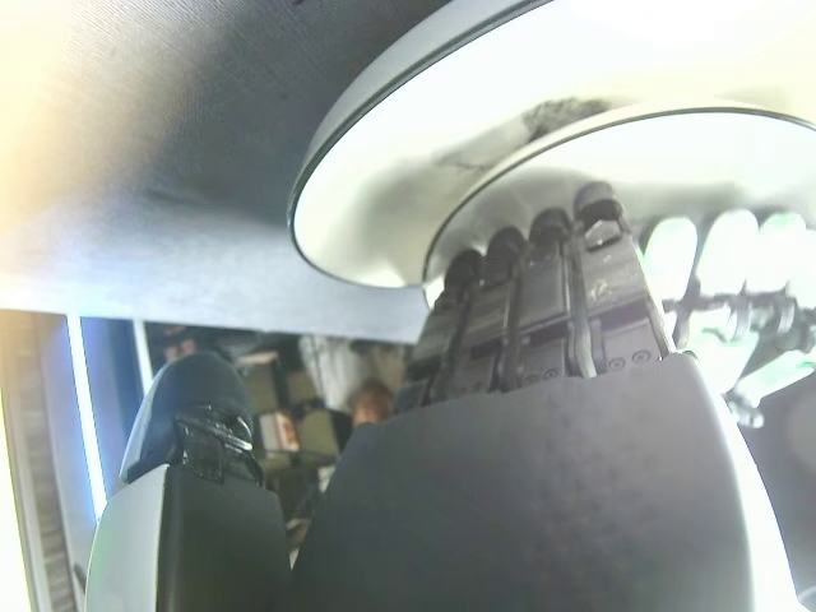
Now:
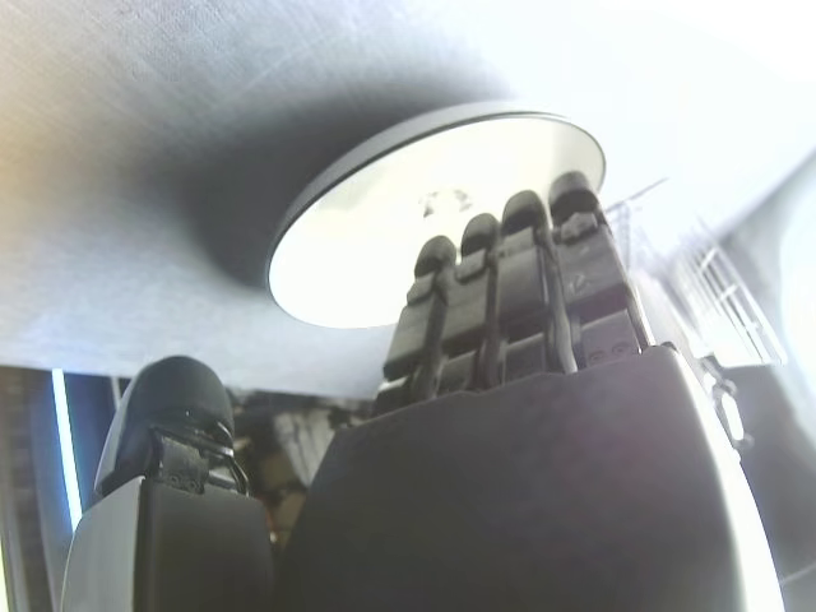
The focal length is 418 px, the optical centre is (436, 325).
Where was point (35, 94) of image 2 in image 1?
out of view
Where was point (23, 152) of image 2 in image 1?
out of view
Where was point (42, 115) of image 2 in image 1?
out of view
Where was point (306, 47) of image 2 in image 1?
out of view
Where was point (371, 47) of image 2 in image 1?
out of view
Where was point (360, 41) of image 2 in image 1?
out of view
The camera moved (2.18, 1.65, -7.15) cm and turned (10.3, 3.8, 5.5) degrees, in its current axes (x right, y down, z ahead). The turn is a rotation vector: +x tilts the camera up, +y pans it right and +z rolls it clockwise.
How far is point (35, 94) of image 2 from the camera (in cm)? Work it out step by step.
Same point in image 1: out of view, so can't triangulate
Estimated depth ≈ 10.7 cm
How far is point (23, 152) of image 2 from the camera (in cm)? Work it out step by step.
Same point in image 1: out of view, so can't triangulate
Estimated depth ≈ 11.9 cm
